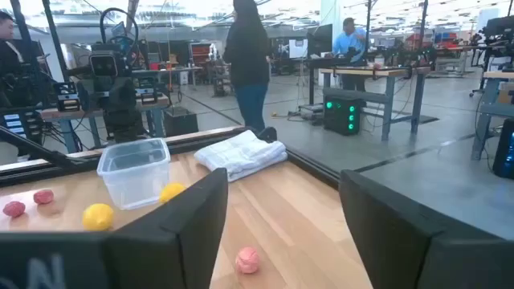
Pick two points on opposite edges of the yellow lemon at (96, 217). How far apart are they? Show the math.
Real size ≈ 4.3 cm
Edge pixels: (83, 217), (112, 217)
Size in pixels = 112 - 83 = 29 px
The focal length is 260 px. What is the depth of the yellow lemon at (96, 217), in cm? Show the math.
Distance from the camera = focal length × real size / size in pixels = 260 × 4.3 / 29 = 38.6 cm
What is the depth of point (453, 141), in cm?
295.9
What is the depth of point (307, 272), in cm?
31.5
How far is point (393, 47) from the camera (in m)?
3.519
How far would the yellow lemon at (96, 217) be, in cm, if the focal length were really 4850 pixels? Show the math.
Distance from the camera = focal length × real size / size in pixels = 4850 × 4.3 / 29 = 719.1 cm
